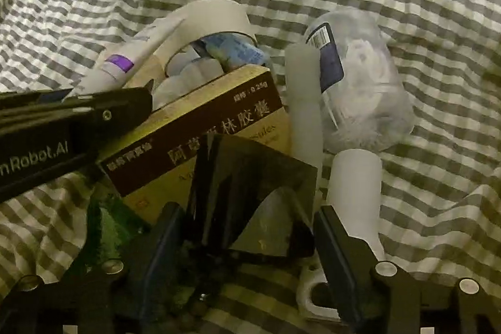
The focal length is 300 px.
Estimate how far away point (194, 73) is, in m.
0.197
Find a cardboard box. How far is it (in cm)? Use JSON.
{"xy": [151, 163], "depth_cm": 13.3}
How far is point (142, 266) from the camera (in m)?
0.076
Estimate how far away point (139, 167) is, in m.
0.131
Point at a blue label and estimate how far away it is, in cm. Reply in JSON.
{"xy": [331, 71], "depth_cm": 17.4}
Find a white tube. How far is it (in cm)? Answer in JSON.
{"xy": [124, 58], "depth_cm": 15.7}
